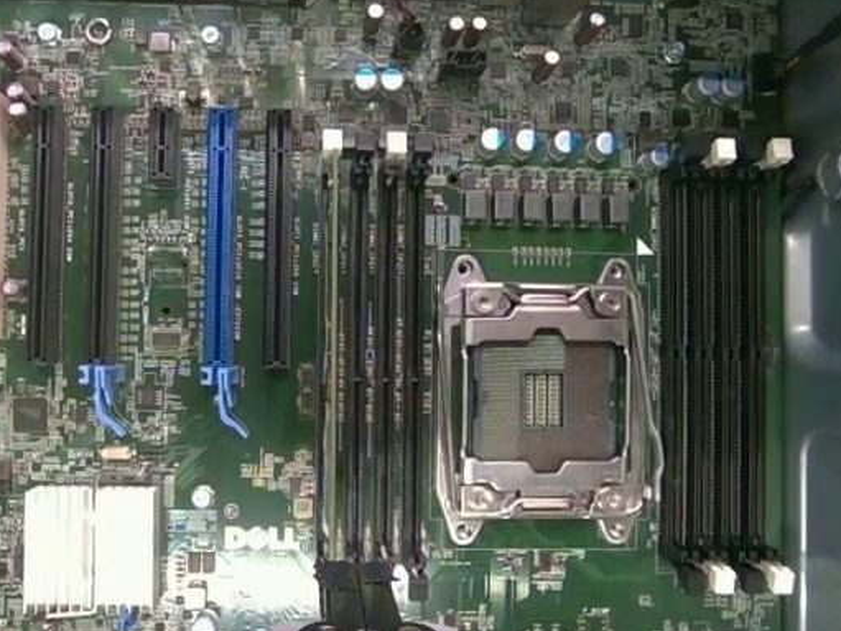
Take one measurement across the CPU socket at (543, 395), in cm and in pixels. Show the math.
Actual span: about 8.3 cm
Endpoints: (543, 285), (543, 518)
Apparent span = 518 - 285 = 233 px
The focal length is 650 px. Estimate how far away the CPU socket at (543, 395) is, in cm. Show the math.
Depth = focal length * actual span / apparent span = 650 * 8.3 / 233 = 23.2 cm
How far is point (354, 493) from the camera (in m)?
0.231
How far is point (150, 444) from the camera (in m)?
0.231
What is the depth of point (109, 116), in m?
0.225
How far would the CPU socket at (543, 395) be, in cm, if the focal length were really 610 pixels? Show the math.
Depth = focal length * actual span / apparent span = 610 * 8.3 / 233 = 21.7 cm
